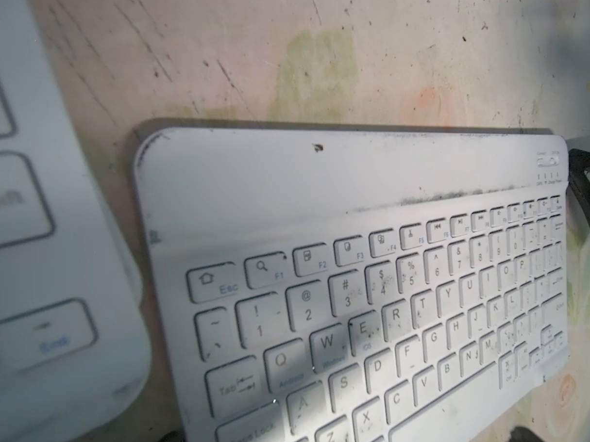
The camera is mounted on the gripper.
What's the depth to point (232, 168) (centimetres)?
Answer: Depth: 10.0 centimetres.
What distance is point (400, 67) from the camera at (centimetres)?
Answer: 13.4 centimetres.
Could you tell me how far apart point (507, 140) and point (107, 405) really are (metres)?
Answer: Straight line: 0.189 metres.
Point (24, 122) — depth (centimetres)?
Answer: About 7.4 centimetres from the camera.
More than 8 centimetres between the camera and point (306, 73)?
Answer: Yes.
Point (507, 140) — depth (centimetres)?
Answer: Roughly 15.8 centimetres.
